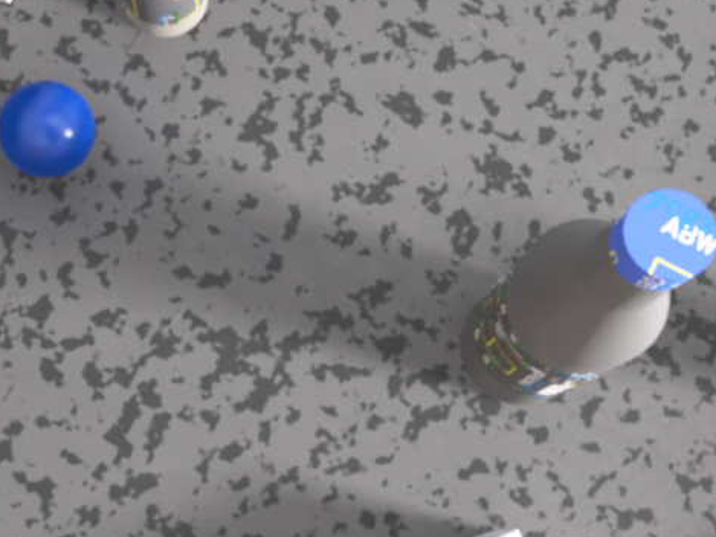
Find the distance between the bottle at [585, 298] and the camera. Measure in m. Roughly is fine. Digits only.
0.46

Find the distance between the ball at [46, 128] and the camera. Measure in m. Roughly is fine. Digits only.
0.58

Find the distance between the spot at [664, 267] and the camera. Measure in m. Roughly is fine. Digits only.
0.40

